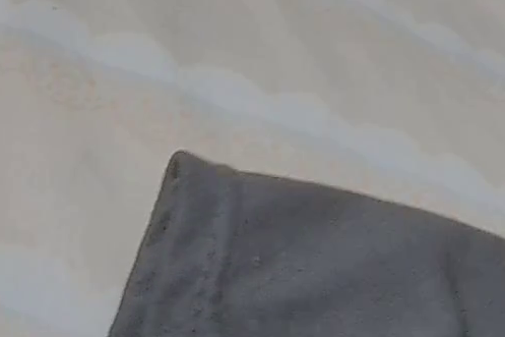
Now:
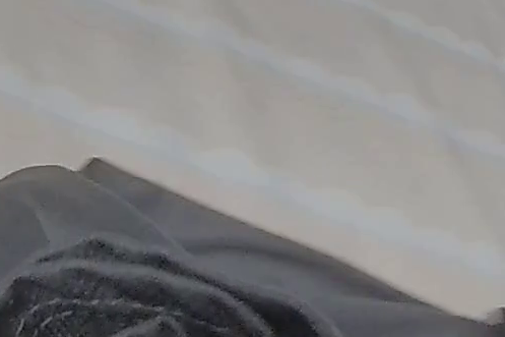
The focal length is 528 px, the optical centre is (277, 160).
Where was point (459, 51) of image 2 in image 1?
out of view
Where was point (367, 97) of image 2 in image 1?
out of view
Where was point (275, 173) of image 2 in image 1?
out of view
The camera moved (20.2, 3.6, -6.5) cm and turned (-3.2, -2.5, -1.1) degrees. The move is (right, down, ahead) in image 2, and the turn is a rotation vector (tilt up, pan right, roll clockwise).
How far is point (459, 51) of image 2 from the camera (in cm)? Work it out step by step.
Same point in image 1: out of view, so can't triangulate
Depth by eye ≈ 34.7 cm
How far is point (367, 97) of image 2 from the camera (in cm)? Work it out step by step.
Same point in image 1: out of view, so can't triangulate
Depth by eye ≈ 29.9 cm
